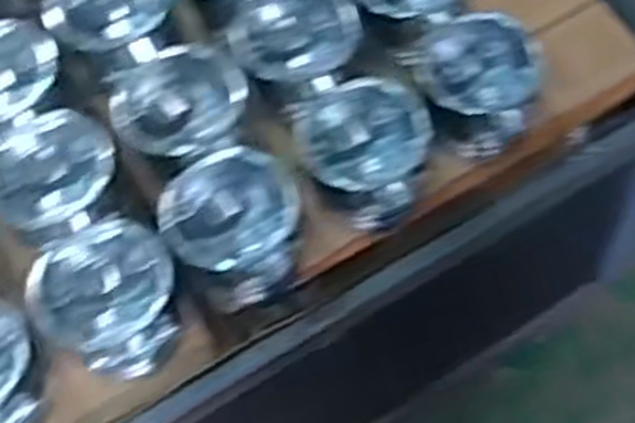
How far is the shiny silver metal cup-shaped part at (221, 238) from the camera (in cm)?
87.2
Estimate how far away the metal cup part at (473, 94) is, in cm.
95.0
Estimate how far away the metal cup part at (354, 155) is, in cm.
90.9
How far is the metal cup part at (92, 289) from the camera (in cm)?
84.1
